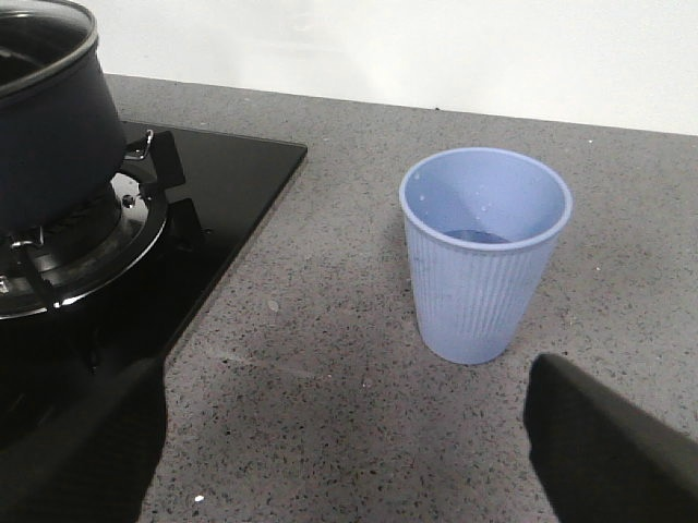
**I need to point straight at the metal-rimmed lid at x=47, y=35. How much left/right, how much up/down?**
20.2 cm left and 7.9 cm up

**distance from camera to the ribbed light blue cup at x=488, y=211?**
30.6 cm

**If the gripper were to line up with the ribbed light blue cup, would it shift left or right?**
right

